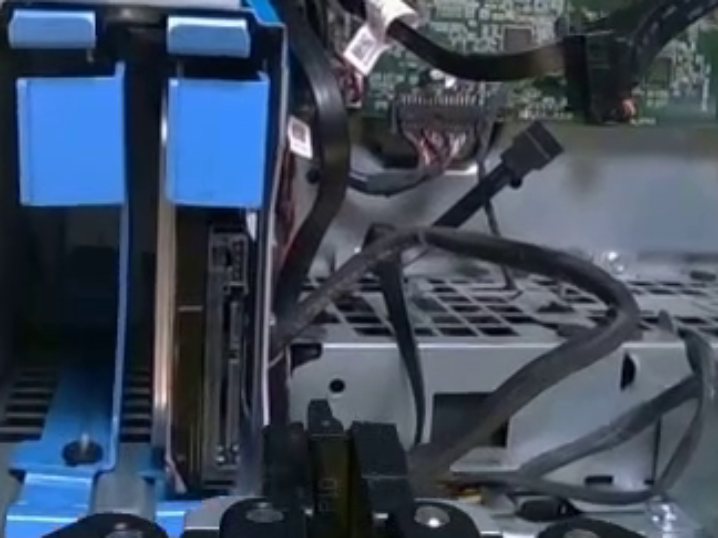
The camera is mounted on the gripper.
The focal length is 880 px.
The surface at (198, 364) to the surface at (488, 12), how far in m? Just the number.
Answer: 0.195
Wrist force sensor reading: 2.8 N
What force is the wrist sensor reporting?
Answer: 2.8 N
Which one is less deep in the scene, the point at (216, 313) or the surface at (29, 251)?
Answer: point at (216, 313)
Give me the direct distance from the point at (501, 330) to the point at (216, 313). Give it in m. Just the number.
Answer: 0.120
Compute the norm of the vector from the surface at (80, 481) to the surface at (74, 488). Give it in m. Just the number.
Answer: 0.005
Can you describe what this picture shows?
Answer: It shows the inside of a computer case with blue plastic brackets on the left, loose dark cables on the right, a green circuit board at the top and a dark gripper at the bottom.
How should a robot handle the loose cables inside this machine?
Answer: Gently, without yanking or snagging them
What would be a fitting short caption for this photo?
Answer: Inside an open computer case
